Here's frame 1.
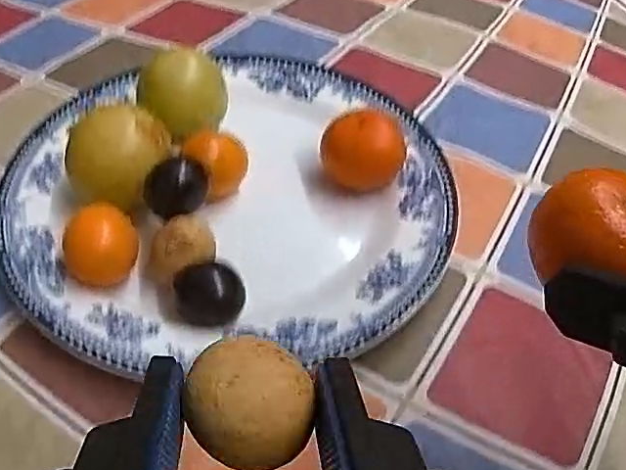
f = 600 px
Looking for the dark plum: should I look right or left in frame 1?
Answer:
left
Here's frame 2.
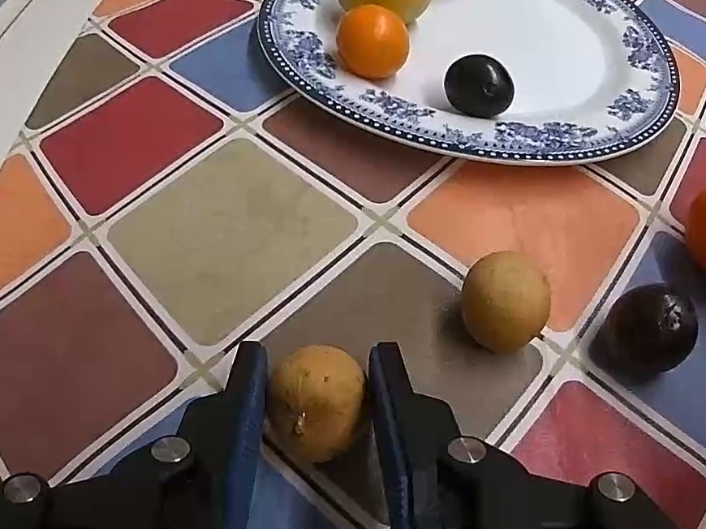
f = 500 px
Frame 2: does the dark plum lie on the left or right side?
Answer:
right
